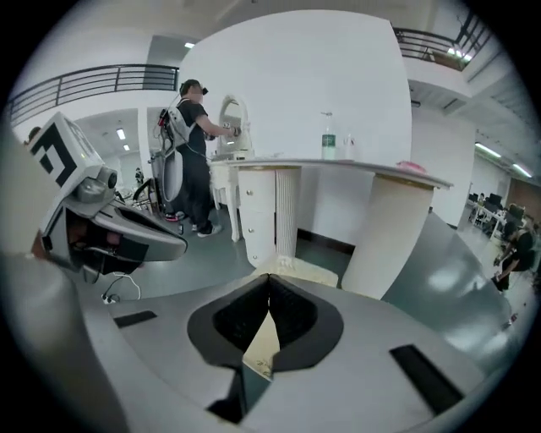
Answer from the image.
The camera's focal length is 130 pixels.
Operator: Looking at this photo, what's the depth of the person at <193, 152> (m)? Just the number. Answer "None" if you can't see it.
Robot: 1.022
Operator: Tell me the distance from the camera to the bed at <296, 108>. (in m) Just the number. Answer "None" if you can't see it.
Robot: None
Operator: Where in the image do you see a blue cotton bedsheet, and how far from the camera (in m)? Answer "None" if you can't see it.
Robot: None
Operator: From where this photo was taken, how far away is the spot at <190, 186> (m)? Just the number.
Robot: 1.124
